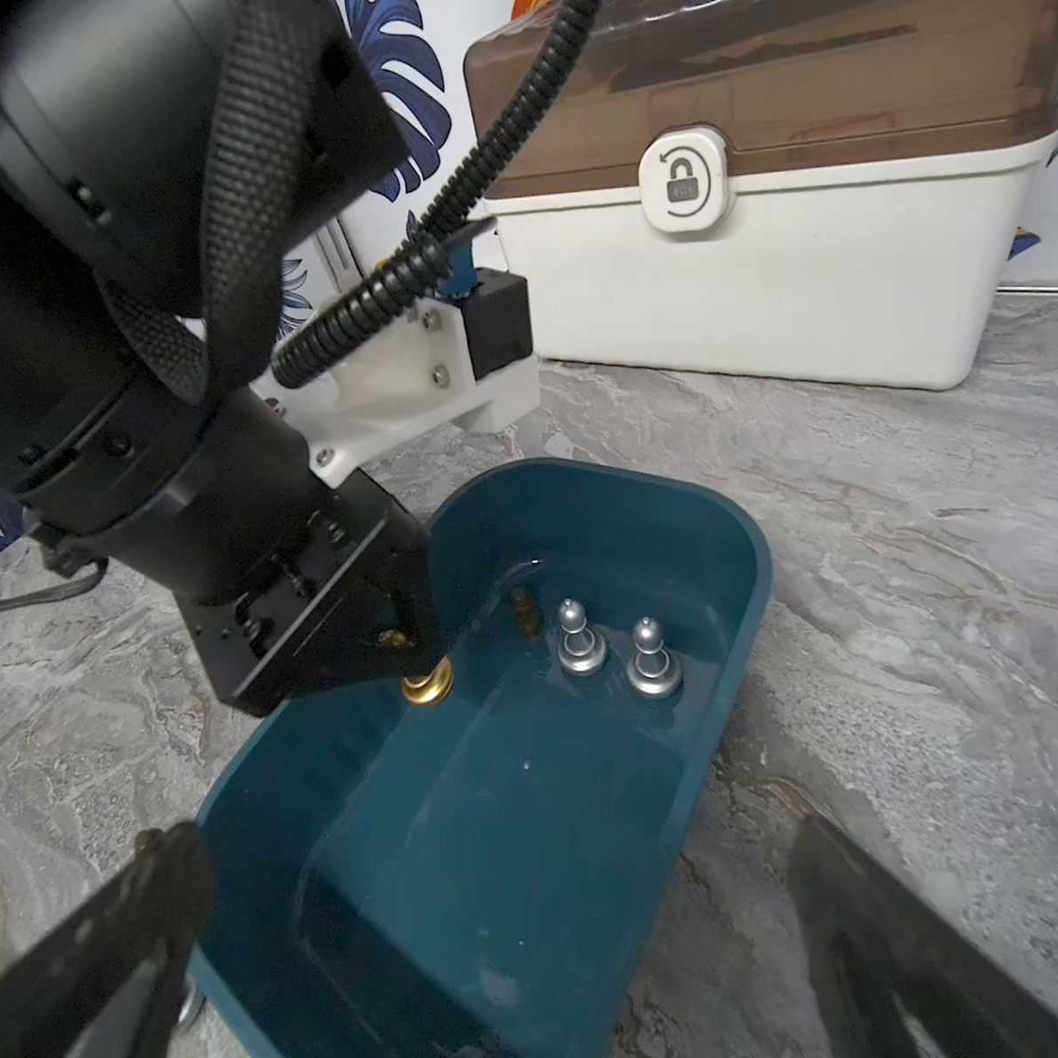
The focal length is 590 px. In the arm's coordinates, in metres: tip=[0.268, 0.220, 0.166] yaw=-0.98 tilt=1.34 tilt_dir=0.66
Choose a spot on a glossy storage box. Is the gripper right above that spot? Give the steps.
Glossy storage box: pixel (446, 850)
Spot straight below the gripper: (602, 1016)
Offset right in the picture ≈ -0.068 m
Offset up in the picture ≈ 0.067 m
Picture right, in the arm's axes = (cos(yaw), sin(yaw)) = (cos(-0.98), sin(-0.98)) = (0.557, -0.830)
Picture up, in the arm's axes = (-sin(yaw), cos(yaw)) = (0.830, 0.557)
Move = offset right × picture right + offset up × picture up = -0.068 × (0.557, -0.830) + 0.067 × (0.830, 0.557) = (0.018, 0.094) m
Goal = tip + move = (0.268, 0.220) + (0.018, 0.094) = (0.286, 0.314) m
Distance to move = √(0.018² + 0.094²) = 0.096 m
Lined up (within 0.02 m)? 0.096 ≥ 0.02, so no
